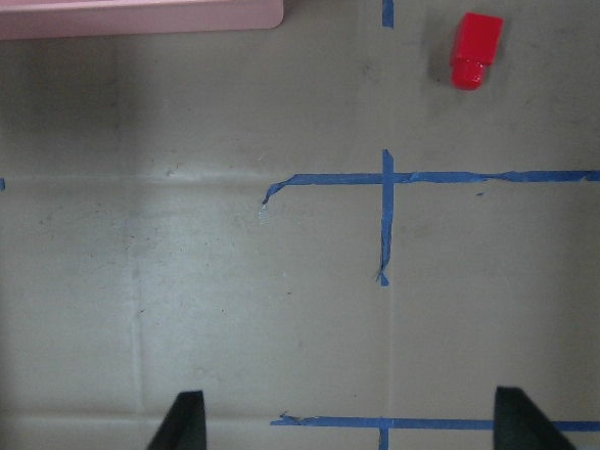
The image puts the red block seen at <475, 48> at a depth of 39.0 cm.
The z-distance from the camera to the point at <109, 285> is 47.4 cm.
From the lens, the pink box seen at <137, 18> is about 38.6 cm away.
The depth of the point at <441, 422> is 46.2 cm.
